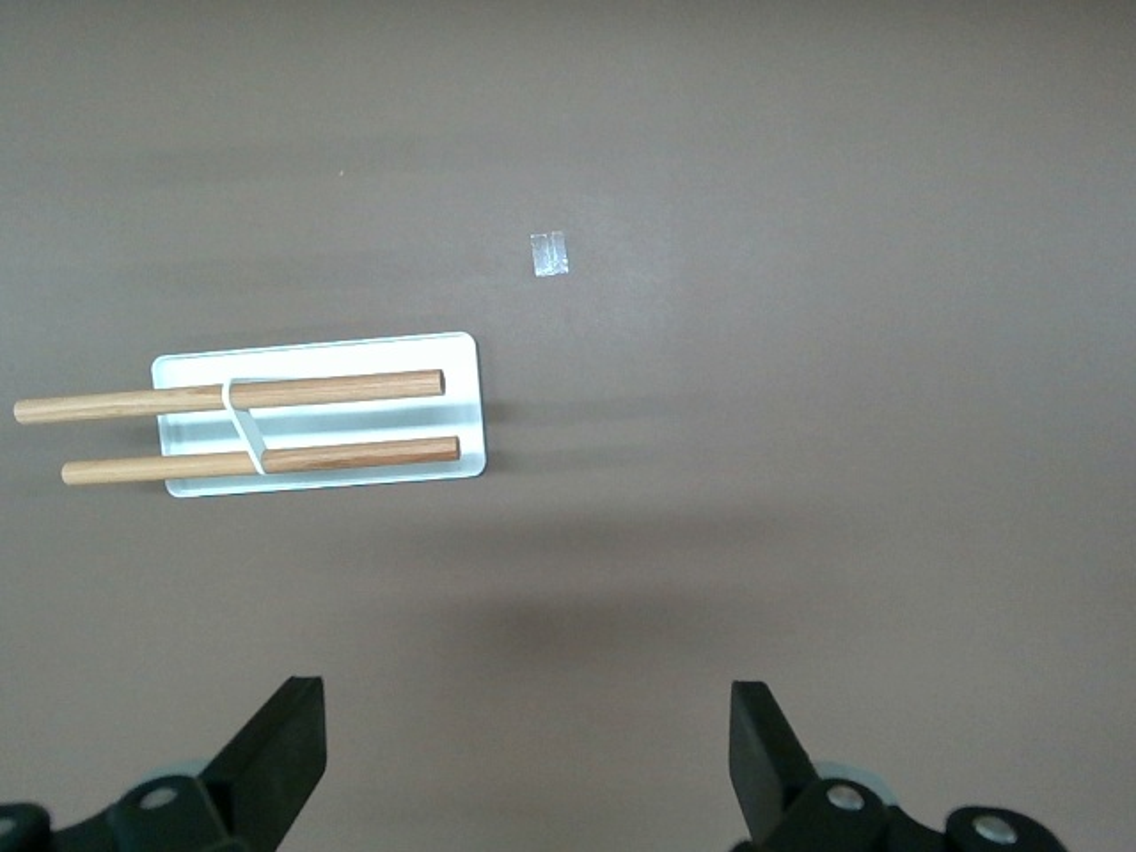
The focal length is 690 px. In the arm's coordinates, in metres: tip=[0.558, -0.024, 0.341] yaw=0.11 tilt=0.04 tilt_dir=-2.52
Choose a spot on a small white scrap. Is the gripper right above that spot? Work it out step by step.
Small white scrap: pixel (551, 256)
Spot straight below the gripper: (575, 467)
Error right in the picture ≈ -0.014 m
Error up in the picture ≈ 0.153 m
Picture right, in the arm's axes = (cos(yaw), sin(yaw)) = (cos(0.11), sin(0.11)) = (0.994, 0.110)
Picture up, in the arm's axes = (-sin(yaw), cos(yaw)) = (-0.110, 0.994)
Move = error right × picture right + error up × picture up = -0.014 × (0.994, 0.110) + 0.153 × (-0.110, 0.994) = (-0.031, 0.151) m
New position = tip + move = (0.558, -0.024) + (-0.031, 0.151) = (0.527, 0.127) m
Distance to move = √((-0.031)² + 0.151²) = 0.154 m
Lined up (within 0.02 m)? 0.154 ≥ 0.02, so no
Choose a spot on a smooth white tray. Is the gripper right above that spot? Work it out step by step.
Smooth white tray: pixel (451, 354)
Spot straight below the gripper: (575, 467)
Error right in the picture ≈ -0.088 m
Error up in the picture ≈ 0.085 m
Picture right, in the arm's axes = (cos(yaw), sin(yaw)) = (cos(0.11), sin(0.11)) = (0.994, 0.110)
Picture up, in the arm's axes = (-sin(yaw), cos(yaw)) = (-0.110, 0.994)
Move = error right × picture right + error up × picture up = -0.088 × (0.994, 0.110) + 0.085 × (-0.110, 0.994) = (-0.097, 0.075) m
New position = tip + move = (0.558, -0.024) + (-0.097, 0.075) = (0.461, 0.051) m
Distance to move = √((-0.097)² + 0.075²) = 0.123 m
Lined up (within 0.02 m)? 0.123 ≥ 0.02, so no
